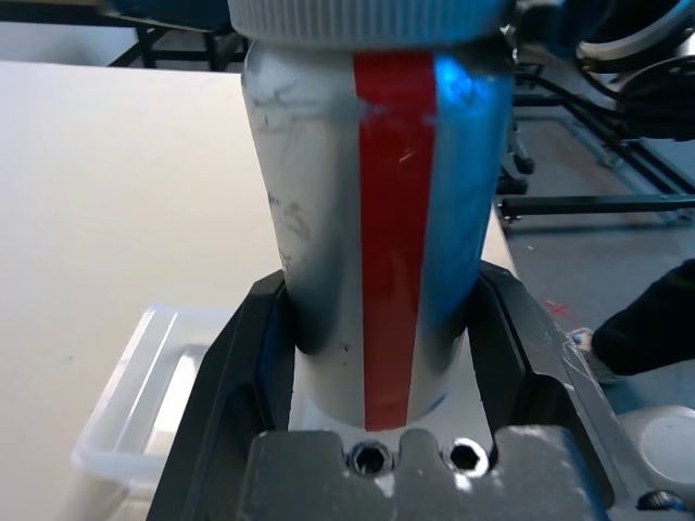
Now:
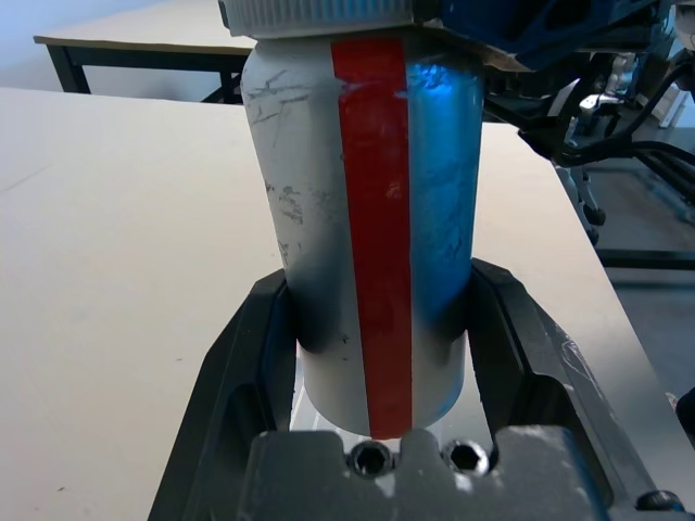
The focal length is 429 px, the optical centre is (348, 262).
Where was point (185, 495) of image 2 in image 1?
on the gripper
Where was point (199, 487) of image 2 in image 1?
on the gripper
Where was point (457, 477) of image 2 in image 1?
on the gripper
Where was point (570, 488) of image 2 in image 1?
on the gripper
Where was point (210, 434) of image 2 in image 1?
on the gripper
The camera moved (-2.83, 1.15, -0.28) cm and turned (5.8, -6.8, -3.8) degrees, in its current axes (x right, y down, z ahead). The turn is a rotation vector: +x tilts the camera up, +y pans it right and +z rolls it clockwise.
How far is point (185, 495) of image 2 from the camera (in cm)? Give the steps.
In image 1: it moves with the camera, so can't triangulate
Depth ≈ 6.1 cm
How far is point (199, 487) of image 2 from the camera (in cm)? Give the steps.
In image 1: it moves with the camera, so can't triangulate
Depth ≈ 6.2 cm
